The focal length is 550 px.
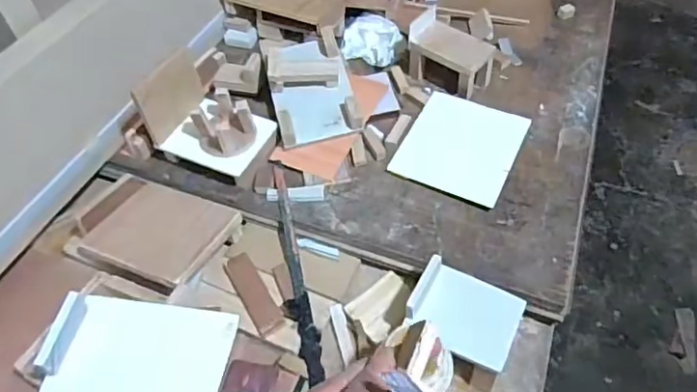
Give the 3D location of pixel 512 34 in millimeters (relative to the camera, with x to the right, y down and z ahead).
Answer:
(291, -286, 915)

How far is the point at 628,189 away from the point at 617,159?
0.12 meters

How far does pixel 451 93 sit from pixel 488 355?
412 millimetres

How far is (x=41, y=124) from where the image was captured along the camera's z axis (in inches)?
27.81

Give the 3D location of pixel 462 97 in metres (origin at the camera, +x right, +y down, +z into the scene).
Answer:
(0.182, -0.156, 0.829)

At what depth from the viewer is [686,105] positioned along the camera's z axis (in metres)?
1.95

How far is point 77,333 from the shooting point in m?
0.61

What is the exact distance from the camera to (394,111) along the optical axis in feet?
2.67

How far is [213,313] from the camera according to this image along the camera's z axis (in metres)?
0.64

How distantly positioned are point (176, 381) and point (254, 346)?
0.09 m

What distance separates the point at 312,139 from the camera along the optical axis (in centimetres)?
77.7

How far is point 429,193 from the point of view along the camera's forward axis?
739 mm

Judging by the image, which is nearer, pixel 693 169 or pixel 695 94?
pixel 693 169

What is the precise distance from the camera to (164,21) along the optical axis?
824 millimetres

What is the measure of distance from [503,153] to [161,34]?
532 mm

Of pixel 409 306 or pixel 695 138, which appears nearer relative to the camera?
pixel 409 306

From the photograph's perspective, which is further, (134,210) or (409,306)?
(134,210)

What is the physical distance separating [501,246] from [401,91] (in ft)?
1.01

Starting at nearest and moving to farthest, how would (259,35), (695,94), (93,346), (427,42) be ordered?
(93,346), (427,42), (259,35), (695,94)

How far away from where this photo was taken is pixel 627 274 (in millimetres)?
1584

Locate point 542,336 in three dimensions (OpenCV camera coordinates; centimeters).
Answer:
(24.6, 17.5, 68.2)

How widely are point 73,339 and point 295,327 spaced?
0.762ft

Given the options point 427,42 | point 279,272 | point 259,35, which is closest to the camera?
point 279,272
